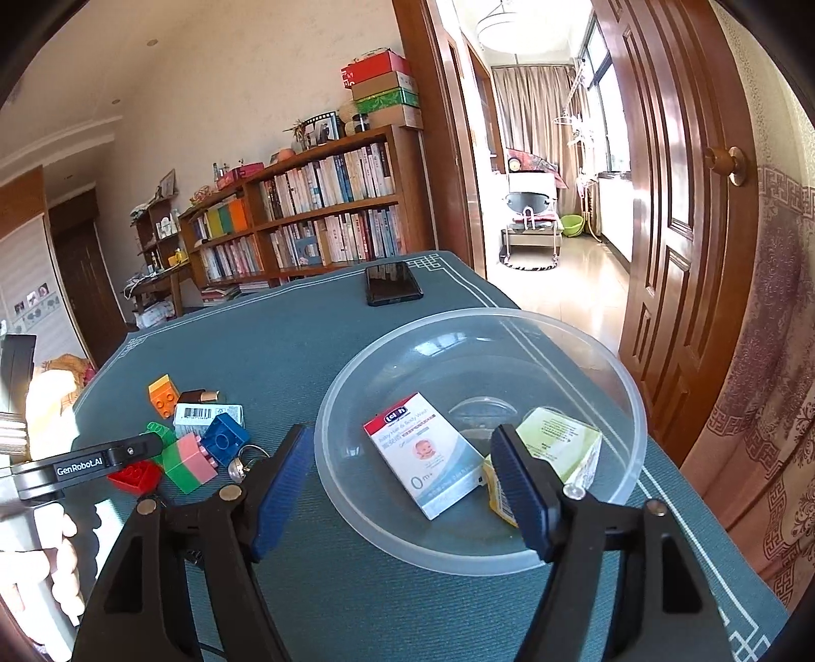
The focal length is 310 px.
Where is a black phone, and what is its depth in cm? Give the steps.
Location: (392, 283)
Edges: (366, 287), (415, 279)
Apparent size = √((415 − 366)² + (287 − 279)²) = 50 px
Actual size ≈ 7.5 cm
Distance = focal length × actual size ÷ apparent size = 310 × 7.5 ÷ 50 = 46.5 cm
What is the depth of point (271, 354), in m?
0.36
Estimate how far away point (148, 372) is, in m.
0.39
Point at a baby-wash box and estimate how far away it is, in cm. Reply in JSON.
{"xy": [426, 453], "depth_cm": 17.7}
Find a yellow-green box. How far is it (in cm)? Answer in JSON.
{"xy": [558, 446], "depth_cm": 13.9}
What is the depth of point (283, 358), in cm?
34.8
